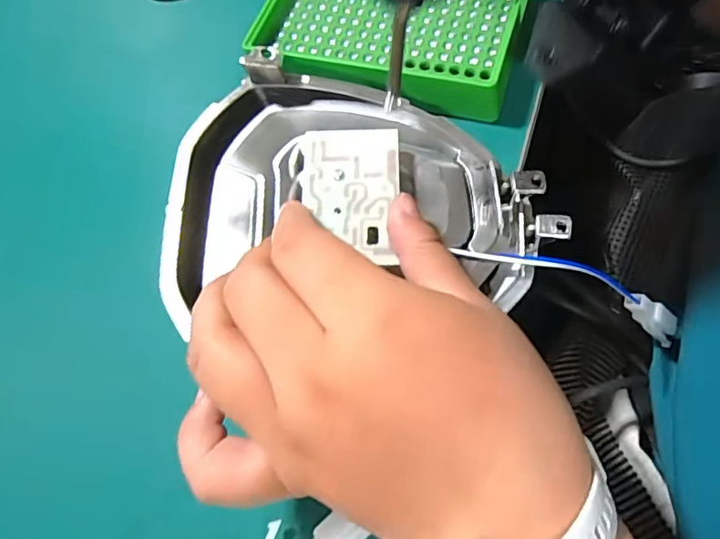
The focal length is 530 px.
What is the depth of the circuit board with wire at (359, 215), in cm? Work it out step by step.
Endpoints: (324, 130), (662, 347)
True span: about 17.3 cm
Span in pixels = sqrt((662 - 324)^2 + (347 - 130)^2) = 402 px
Distance = focal length * true span / span in pixels = 530 * 17.3 / 402 = 22.8 cm
